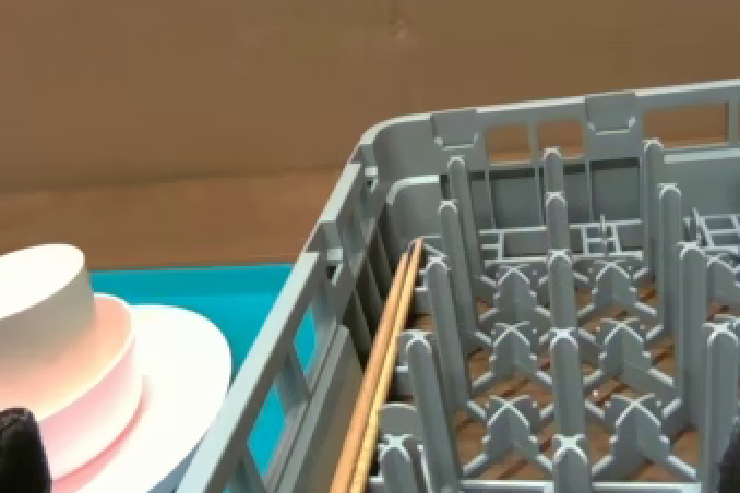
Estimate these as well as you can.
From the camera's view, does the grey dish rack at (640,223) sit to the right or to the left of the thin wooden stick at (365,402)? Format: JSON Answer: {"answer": "right"}
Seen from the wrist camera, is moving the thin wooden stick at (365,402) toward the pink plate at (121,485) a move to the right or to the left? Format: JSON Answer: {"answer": "left"}
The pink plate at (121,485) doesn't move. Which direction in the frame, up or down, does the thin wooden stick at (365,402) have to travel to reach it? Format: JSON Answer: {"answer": "down"}
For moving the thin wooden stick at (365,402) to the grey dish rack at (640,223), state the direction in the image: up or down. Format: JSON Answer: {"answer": "up"}
